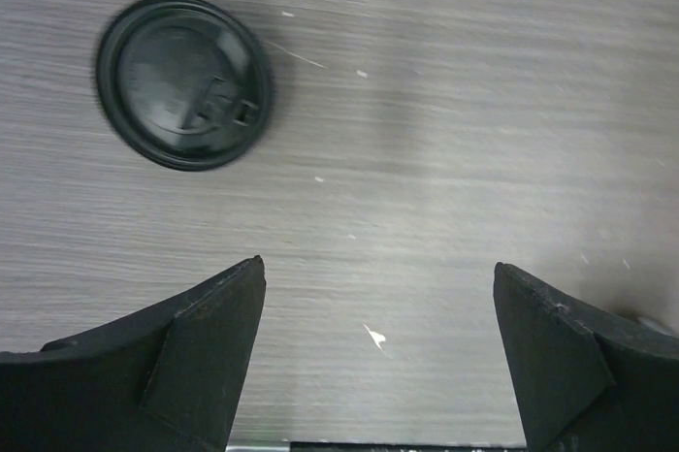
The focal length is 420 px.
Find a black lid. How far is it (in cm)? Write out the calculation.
Pixel: (183, 64)
Edge pixels: (125, 140), (241, 24)
Apparent size = sqrt((241 - 125)^2 + (140 - 24)^2) = 164 px
Physical size: about 9.3 cm
Distance = focal length * physical size / apparent size = 420 * 9.3 / 164 = 23.8 cm
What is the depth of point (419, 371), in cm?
32.9
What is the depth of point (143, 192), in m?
0.274
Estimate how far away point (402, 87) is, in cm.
26.9
